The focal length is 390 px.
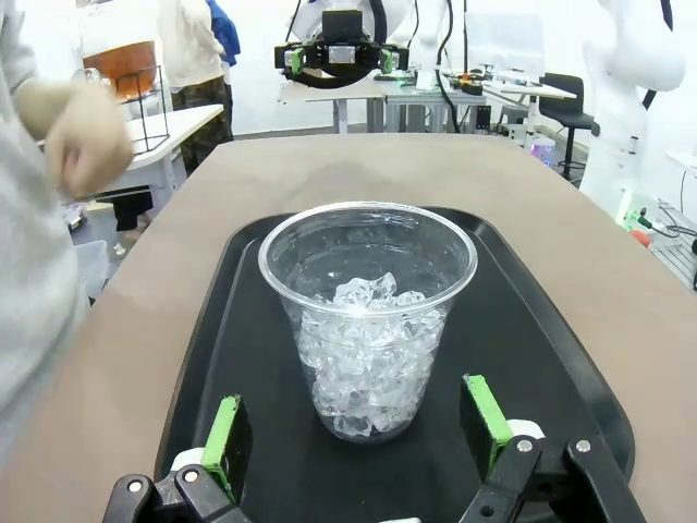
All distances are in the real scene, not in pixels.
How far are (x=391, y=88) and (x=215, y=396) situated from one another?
7.621 feet

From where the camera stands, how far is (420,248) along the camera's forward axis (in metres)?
0.19

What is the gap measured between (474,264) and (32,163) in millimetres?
403

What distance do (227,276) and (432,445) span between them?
0.714ft

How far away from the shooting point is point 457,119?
7.127ft

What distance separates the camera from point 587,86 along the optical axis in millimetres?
2943

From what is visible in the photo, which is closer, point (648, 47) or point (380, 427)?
point (380, 427)

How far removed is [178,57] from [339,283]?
6.673 ft

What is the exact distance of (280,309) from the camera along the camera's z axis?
301 mm

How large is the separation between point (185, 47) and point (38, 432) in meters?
2.02

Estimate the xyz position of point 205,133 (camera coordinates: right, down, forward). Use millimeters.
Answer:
(-817, -794, 1871)

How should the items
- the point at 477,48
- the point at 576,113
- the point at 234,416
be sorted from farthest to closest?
the point at 576,113 → the point at 477,48 → the point at 234,416

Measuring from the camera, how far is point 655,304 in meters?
0.30

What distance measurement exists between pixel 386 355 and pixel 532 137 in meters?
2.68

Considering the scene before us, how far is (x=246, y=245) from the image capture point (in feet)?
1.23

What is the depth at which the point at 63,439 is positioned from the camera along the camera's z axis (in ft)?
0.62

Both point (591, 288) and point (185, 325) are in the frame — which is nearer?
point (185, 325)

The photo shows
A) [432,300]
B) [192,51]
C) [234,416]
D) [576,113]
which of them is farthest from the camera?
[576,113]

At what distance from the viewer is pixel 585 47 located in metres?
0.57

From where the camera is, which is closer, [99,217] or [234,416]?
[234,416]

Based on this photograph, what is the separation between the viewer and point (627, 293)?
316 mm

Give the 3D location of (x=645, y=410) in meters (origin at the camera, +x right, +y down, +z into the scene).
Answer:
(0.199, 0.088, 0.213)

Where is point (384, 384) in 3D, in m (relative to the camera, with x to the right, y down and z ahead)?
(0.012, 0.046, 0.174)
